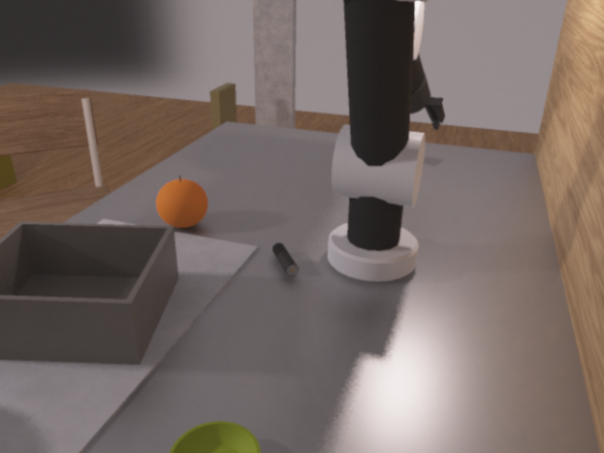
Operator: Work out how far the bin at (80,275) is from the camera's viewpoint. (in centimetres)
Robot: 72.5
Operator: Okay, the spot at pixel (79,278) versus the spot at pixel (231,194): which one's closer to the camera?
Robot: spot at pixel (79,278)
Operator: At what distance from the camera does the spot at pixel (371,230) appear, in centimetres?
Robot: 72.7
